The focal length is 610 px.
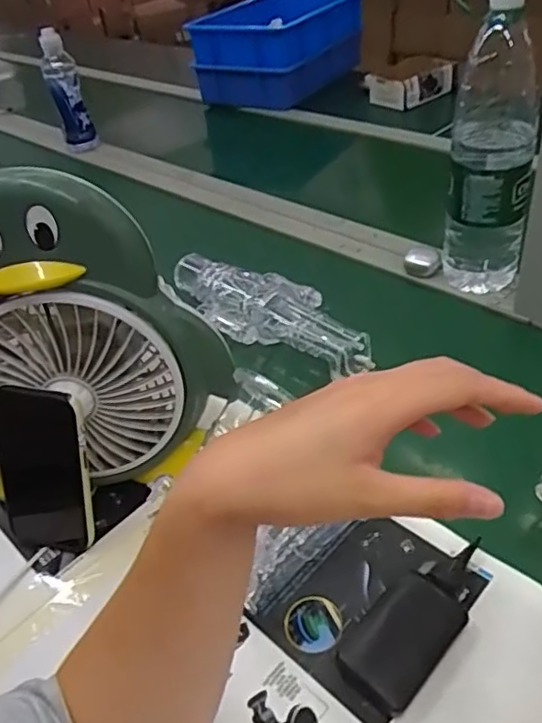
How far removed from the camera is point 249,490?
10.34 inches

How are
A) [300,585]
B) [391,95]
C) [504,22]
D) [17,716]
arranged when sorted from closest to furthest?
[17,716]
[300,585]
[504,22]
[391,95]

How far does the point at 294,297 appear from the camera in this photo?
0.721m

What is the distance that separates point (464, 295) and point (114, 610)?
57.9cm

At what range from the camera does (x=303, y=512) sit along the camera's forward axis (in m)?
0.265

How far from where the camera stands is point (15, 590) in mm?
505

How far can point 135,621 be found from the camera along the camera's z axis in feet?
1.107

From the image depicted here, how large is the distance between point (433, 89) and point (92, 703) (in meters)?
1.292

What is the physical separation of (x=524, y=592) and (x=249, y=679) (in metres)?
0.205

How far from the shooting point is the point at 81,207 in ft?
1.412

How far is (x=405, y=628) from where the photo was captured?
435mm

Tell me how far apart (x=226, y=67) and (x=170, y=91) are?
1.010 ft

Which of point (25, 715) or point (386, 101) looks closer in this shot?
point (25, 715)

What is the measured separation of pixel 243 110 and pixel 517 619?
1.310 m

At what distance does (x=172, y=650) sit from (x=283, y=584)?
15.8 centimetres

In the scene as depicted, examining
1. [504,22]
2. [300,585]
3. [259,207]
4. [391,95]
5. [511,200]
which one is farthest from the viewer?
[391,95]

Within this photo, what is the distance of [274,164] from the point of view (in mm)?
1642

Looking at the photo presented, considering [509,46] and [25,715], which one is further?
[509,46]

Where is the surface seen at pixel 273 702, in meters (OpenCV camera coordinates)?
(0.002, 0.233, 0.418)

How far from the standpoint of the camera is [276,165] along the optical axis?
64.45 inches

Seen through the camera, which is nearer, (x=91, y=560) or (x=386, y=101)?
(x=91, y=560)

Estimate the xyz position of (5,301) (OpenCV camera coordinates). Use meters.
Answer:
(-0.196, -0.044, 0.448)

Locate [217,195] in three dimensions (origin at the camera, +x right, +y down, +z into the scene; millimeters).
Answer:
(-96, -296, 1085)
